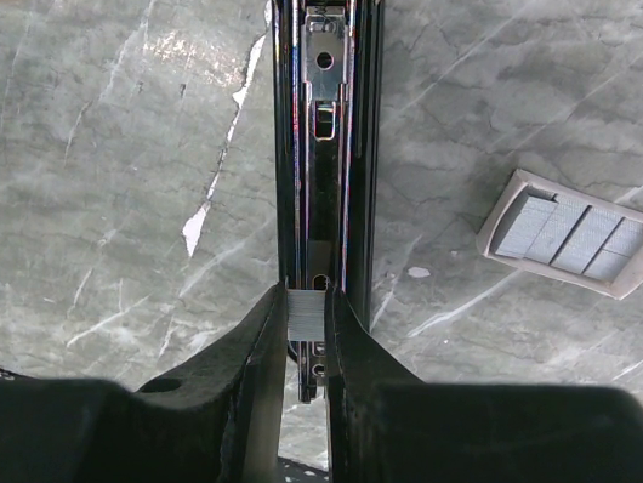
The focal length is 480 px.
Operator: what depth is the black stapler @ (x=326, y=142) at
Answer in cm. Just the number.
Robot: 13.7
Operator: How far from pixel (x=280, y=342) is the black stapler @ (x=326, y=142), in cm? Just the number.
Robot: 5.8
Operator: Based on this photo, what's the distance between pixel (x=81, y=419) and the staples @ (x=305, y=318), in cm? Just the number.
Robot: 11.6
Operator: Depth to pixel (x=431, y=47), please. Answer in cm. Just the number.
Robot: 14.3
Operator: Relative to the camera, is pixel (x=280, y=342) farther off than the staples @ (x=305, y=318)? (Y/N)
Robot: N
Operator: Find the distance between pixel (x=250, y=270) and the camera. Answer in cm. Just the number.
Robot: 19.0
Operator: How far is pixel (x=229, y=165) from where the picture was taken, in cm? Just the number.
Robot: 16.7
